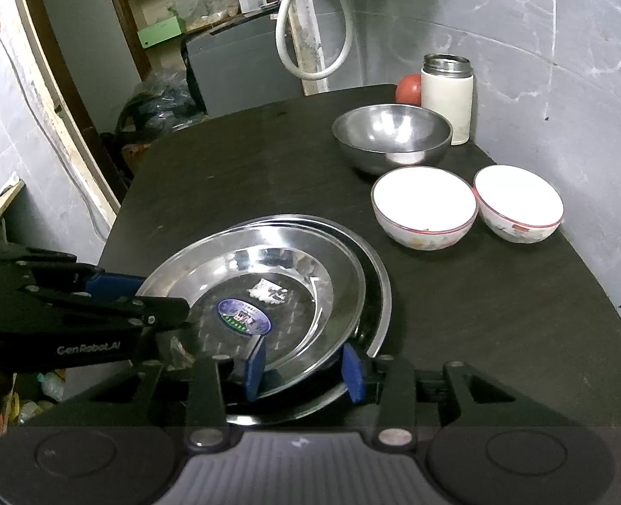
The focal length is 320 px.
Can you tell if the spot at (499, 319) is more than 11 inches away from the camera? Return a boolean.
false

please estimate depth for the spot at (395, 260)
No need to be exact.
10 inches

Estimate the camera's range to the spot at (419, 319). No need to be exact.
8 inches

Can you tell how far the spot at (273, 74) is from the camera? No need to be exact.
41 inches

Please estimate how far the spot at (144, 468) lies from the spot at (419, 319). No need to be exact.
8 inches

